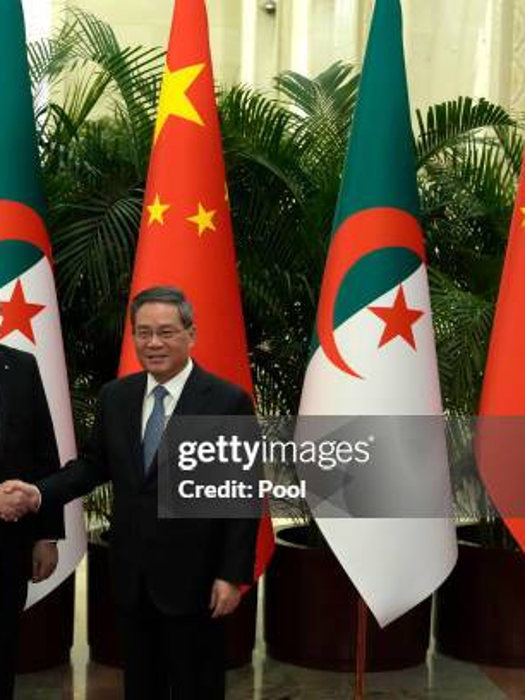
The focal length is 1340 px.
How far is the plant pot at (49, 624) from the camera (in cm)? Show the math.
Edges: (70, 575), (65, 664)
True size ≈ 35.0 cm
Size in pixels = √((70 - 65)² + (664 - 575)²) = 89 px
Distance from the camera = focal length × true size / size in pixels = 1340 × 35.0 / 89 = 527.0 cm
